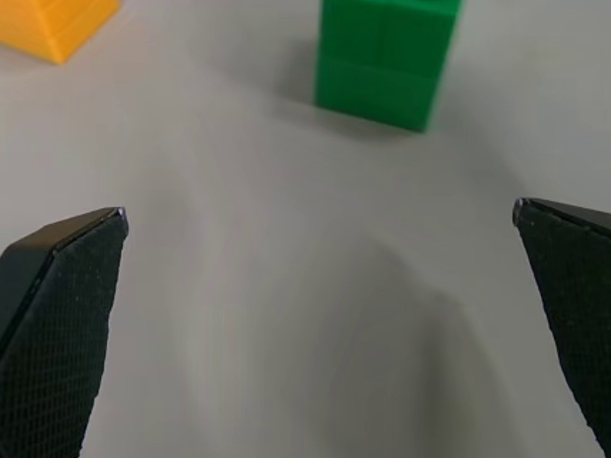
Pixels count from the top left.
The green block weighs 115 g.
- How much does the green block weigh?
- The green block weighs 115 g.
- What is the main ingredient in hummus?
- Chickpeas
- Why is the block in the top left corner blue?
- It isn't blue; it's yellow-orange.
- For the log: distance between point (x=341, y=83) and point (x=394, y=407) (centimetres)?
- 8.0 cm
- From the camera's point of view, is point (x=199, y=400) or point (x=257, y=241) farther away?
- point (x=257, y=241)
- Let me know the depth of point (x=600, y=216). I need it in centimetres.
- 8.7 cm
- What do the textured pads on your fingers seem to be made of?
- They look like they're made of black rubber or a similar soft plastic.
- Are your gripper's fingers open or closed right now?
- My gripper's fingers are open, with a wide gap between them.
- Is the green cube at (x=394, y=22) in excess of 28 cm from the lens?
- no
